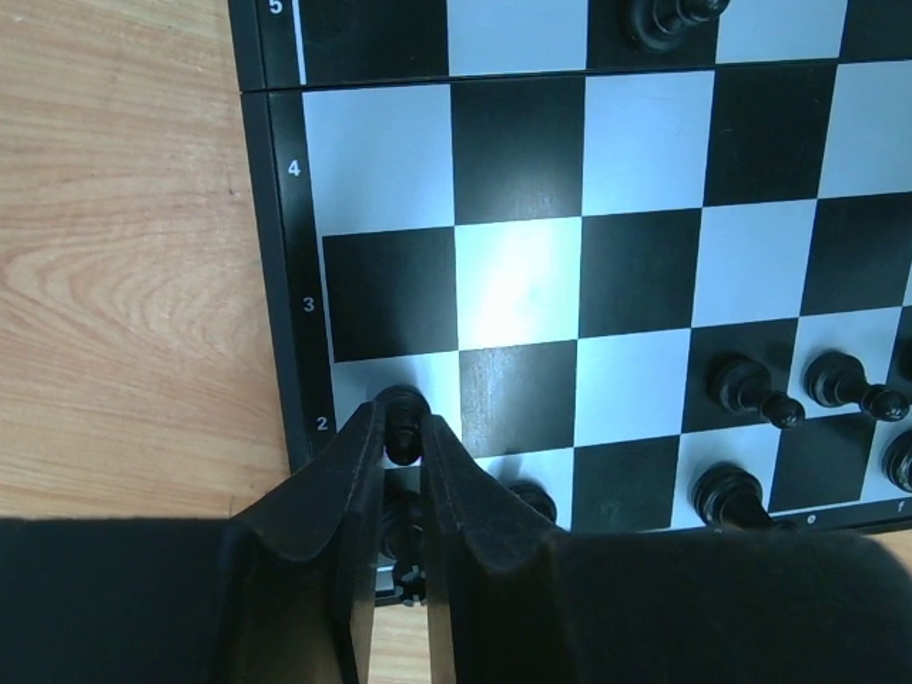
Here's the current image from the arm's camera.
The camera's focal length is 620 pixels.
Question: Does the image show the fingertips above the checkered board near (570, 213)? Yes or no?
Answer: No.

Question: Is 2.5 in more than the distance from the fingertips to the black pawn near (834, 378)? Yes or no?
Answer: No.

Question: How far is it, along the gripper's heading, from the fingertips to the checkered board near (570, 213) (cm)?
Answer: About 4 cm.

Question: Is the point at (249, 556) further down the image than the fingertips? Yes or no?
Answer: Yes.

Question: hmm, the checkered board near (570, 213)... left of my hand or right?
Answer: Right.

